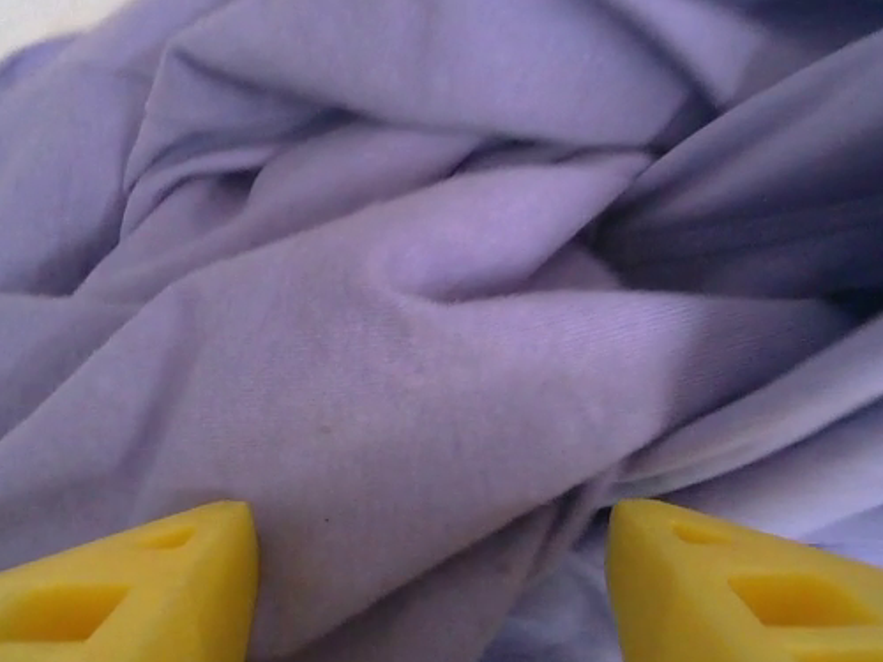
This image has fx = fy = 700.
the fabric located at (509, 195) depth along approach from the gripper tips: 1.2 inches
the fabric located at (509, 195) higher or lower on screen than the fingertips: higher
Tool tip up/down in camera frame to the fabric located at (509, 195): up
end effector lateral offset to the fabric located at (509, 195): 0.5 inches right
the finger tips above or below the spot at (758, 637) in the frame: above
